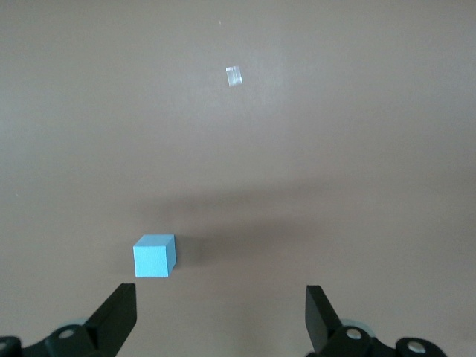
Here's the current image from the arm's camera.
the blue block L/R: Left.
depth of the blue block: 51.2 cm.
